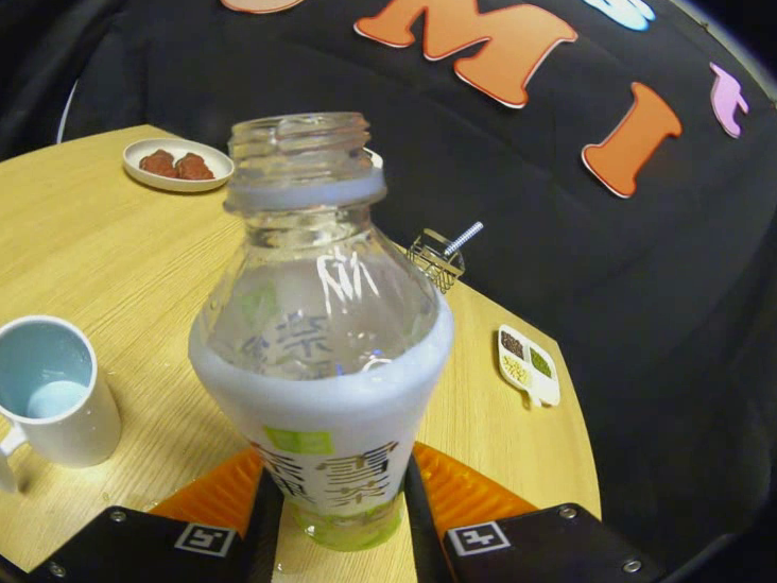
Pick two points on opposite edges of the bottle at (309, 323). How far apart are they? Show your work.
True span ≈ 5.8 cm
Endpoints: (204, 302), (449, 352)
Span in pixels = sqrt((449 - 204)^2 + (352 - 302)^2) = 250 px
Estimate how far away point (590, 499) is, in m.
0.320
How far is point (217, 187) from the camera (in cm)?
55.8
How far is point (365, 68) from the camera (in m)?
0.489
